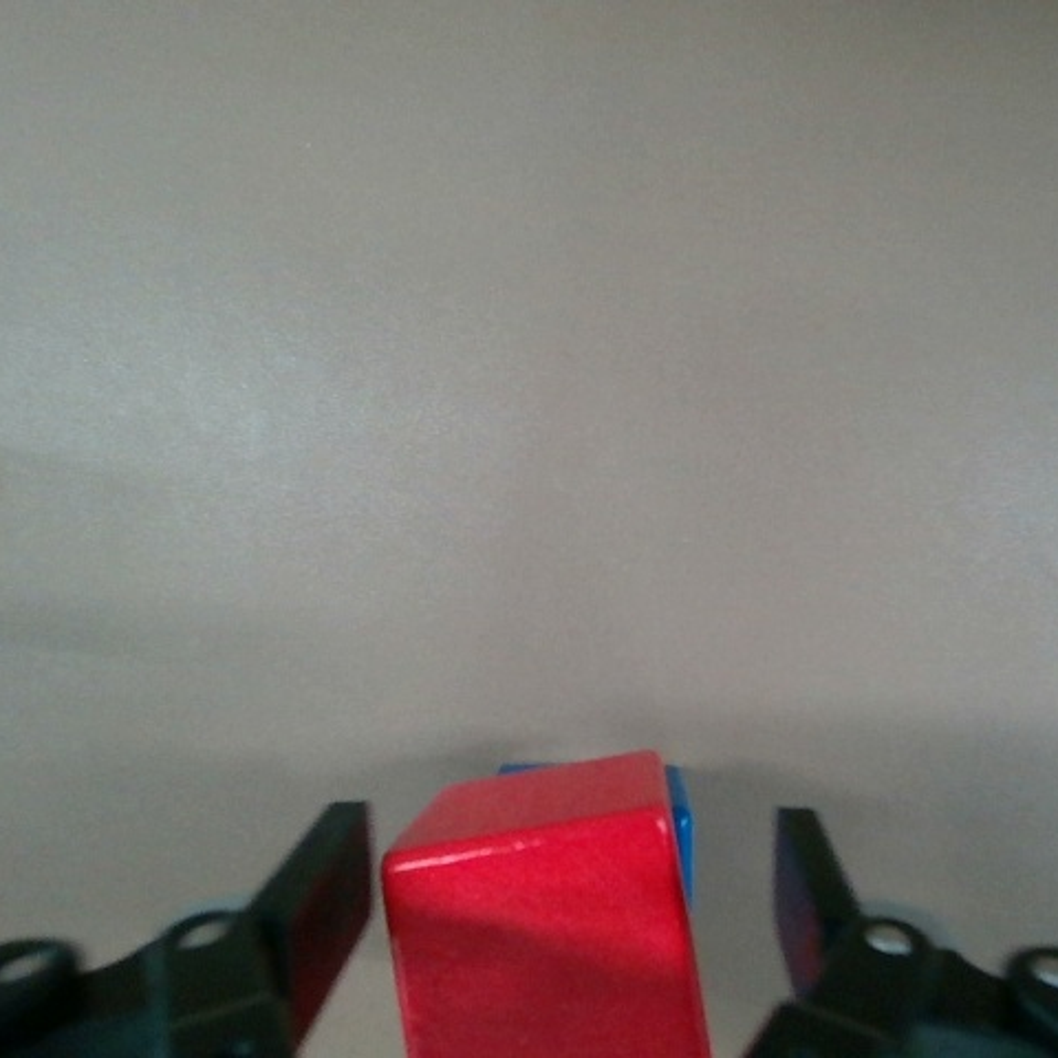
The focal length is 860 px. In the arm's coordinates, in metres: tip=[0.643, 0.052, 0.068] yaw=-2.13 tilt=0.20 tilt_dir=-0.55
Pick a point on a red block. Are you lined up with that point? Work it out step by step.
Red block: at (541, 915)
Going straight down, the gripper lands at: (579, 843)
Error right in the image ~ -0.005 m
Error up in the image ~ -0.005 m
Image right, in the arm's axes = (cos(yaw), sin(yaw)) = (cos(-2.13), sin(-2.13)) = (-0.531, -0.848)
Image up, in the arm's axes = (-sin(yaw), cos(yaw)) = (0.848, -0.531)
Move = error right * image right + error up * image up = -0.005 * (-0.531, -0.848) + (-0.005) * (0.848, -0.531) = (-0.002, 0.007) m
Goal = tip + move = (0.643, 0.052) + (-0.002, 0.007) = (0.641, 0.059) m
Length of the move = sqrt((-0.002)**2 + 0.007**2) = 0.007 m
Lined up (within 0.02 m)? 0.007 < 0.02, so yes
